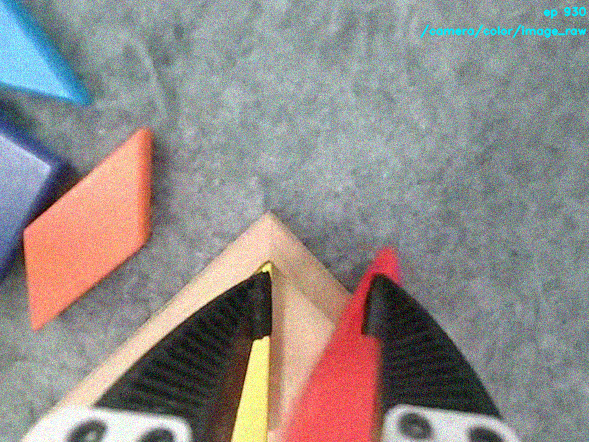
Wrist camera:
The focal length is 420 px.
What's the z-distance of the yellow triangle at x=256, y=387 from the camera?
Around 14.3 cm.
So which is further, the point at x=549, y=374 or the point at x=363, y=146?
The point at x=549, y=374.
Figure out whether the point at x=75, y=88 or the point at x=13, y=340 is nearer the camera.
The point at x=75, y=88.
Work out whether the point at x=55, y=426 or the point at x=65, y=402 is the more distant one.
The point at x=65, y=402.
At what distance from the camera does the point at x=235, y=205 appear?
Around 13.7 cm.
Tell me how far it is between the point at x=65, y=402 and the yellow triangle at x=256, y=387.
Around 6.8 cm.
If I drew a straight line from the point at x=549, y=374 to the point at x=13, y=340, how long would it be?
Around 19.7 cm.
